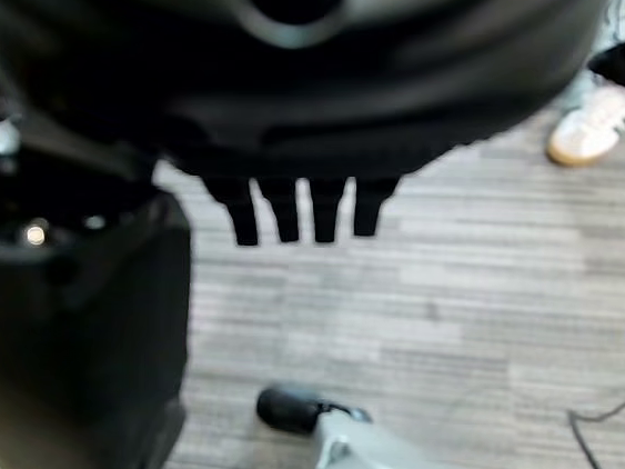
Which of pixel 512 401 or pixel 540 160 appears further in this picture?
pixel 540 160

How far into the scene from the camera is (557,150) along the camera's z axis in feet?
2.024

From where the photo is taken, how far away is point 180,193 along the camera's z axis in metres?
0.691

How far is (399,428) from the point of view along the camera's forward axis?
0.489 m

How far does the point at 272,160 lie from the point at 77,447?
7.1cm

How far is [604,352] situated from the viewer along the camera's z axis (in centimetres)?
49.3

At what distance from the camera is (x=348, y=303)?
22.67 inches

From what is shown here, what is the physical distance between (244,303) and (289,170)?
554 mm

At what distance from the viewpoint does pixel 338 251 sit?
0.615 metres

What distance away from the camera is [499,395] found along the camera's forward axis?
1.603 feet

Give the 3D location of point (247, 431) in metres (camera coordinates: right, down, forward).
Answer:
(-0.100, 0.304, 0.515)

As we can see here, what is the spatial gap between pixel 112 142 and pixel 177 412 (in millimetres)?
75

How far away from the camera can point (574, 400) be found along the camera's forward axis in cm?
47.3

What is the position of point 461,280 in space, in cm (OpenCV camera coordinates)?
(25.7, 7.8, 56.3)

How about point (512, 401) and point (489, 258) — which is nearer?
point (512, 401)

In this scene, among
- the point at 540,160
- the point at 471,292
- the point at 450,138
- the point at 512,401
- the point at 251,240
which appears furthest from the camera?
the point at 540,160

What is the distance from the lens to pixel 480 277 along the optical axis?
56.1 cm

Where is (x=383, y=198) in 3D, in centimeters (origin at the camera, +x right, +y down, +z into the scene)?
(2.5, -1.3, 11.4)

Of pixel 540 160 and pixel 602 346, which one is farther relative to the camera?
pixel 540 160

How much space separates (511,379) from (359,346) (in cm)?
23.5

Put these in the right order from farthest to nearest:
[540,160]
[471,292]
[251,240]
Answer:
[540,160], [471,292], [251,240]

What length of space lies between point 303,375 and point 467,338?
272mm
